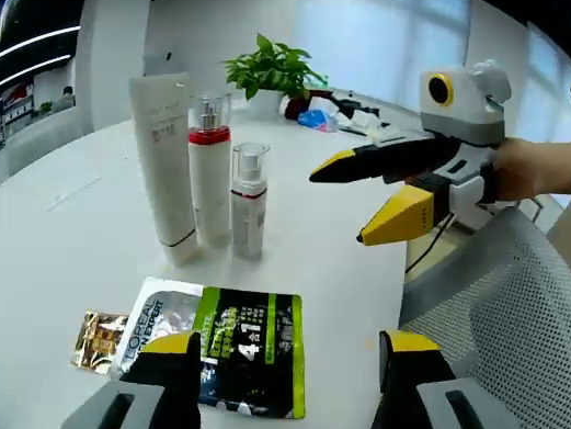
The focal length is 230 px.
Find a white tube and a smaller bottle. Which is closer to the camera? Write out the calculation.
White tube: at (158, 97), depth ≈ 12.9 cm
Smaller bottle: at (249, 190), depth ≈ 19.7 cm
Comparison: 12.9 < 19.7
Answer: white tube
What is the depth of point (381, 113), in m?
1.771
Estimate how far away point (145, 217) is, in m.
0.286
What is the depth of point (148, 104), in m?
0.125
